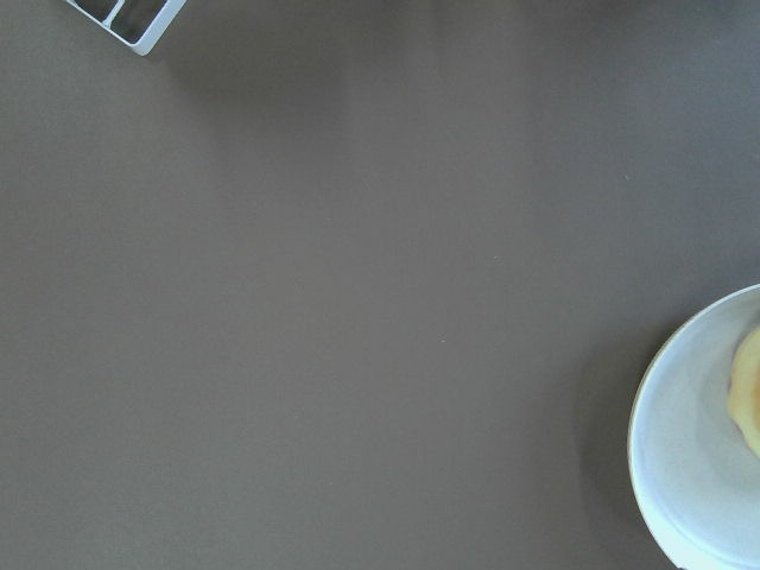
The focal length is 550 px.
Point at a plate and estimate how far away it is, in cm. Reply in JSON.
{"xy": [695, 472], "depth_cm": 34.3}
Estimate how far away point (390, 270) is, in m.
0.35
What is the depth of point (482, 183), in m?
0.35
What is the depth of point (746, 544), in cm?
34.2
